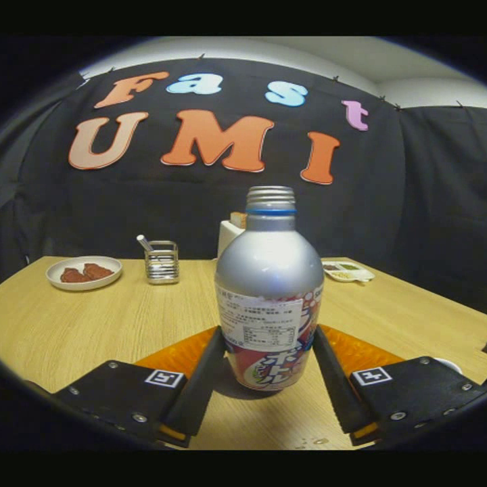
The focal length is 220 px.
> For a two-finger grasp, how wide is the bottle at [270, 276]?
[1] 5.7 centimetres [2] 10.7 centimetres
[1]
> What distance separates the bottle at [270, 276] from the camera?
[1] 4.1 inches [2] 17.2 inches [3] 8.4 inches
[1]
